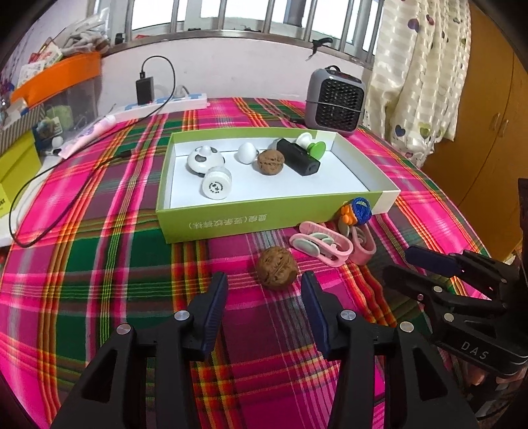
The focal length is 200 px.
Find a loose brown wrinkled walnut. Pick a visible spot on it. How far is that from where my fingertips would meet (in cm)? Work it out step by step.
Where the fingertips would meet: at (263, 277), depth: about 13.1 cm
Loose brown wrinkled walnut: at (277, 268), depth: about 12.7 cm
Ahead = object depth - fingertip depth = 12.7 - 13.1 = -0.4 cm
Right of the fingertips: about 0.8 cm
Down from the fingertips: about -0.7 cm
Distance = sqrt(ahead^2 + right^2 + down^2) = sqrt((-0.4)^2 + 0.8^2 + (-0.7)^2) = 1.1 cm
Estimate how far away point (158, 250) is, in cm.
14.7
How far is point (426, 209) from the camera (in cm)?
24.6
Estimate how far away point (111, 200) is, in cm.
17.6
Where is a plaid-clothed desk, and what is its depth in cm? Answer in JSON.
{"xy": [98, 264], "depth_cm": 12.7}
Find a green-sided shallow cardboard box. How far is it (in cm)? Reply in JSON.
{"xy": [231, 218], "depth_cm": 14.7}
